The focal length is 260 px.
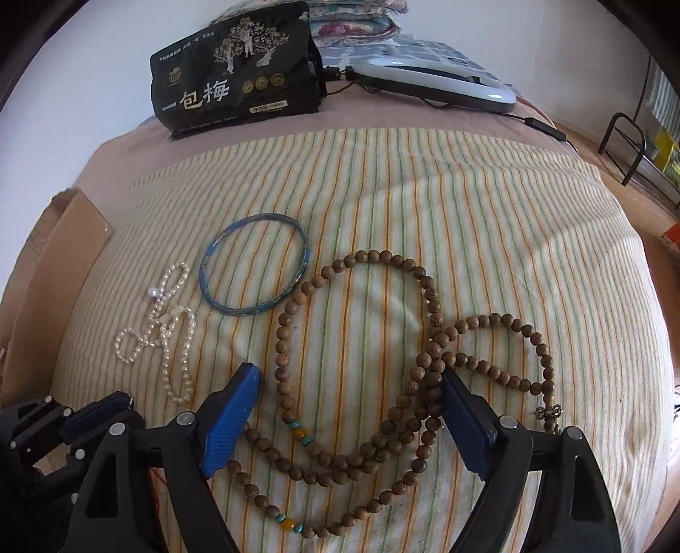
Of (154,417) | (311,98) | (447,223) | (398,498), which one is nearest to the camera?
(398,498)

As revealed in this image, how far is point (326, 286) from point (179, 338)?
0.293 feet

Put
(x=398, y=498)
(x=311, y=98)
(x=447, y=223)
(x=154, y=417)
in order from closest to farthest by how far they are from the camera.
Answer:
1. (x=398, y=498)
2. (x=154, y=417)
3. (x=447, y=223)
4. (x=311, y=98)

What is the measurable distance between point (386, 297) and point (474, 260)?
0.06m

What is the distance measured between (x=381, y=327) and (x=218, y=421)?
8.0 centimetres

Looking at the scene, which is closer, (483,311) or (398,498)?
(398,498)

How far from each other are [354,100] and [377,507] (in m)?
0.38

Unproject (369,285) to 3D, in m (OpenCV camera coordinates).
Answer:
(0.014, -0.005, 0.130)

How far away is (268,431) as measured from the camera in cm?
10.2

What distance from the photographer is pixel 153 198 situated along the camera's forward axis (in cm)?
19.8

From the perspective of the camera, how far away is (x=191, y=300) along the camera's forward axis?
0.14m

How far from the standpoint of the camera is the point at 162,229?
0.568 feet

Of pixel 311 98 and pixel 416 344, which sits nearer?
pixel 416 344

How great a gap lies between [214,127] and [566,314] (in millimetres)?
410

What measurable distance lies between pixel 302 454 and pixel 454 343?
8.4 cm

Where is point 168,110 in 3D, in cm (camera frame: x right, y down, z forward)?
(-23.9, -25.5, 23.1)

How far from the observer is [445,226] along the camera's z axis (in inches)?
5.71

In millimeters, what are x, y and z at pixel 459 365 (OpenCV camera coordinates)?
(53, 31, 107)

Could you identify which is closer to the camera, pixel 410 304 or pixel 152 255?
pixel 410 304

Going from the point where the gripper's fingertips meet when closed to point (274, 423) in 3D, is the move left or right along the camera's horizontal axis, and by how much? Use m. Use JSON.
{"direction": "left", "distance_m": 0.031}

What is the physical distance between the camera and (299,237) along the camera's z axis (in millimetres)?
150

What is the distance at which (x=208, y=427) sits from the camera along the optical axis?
6.7 cm

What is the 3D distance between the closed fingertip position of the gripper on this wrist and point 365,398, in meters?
0.03

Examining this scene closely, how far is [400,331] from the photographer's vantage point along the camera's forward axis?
0.389 feet

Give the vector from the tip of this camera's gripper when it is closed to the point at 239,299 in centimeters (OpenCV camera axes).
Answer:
(-5.6, -3.5, 0.5)

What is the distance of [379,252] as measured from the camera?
0.14 metres

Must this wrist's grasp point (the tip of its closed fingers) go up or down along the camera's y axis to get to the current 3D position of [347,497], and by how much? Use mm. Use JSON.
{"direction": "down", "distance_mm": 49}
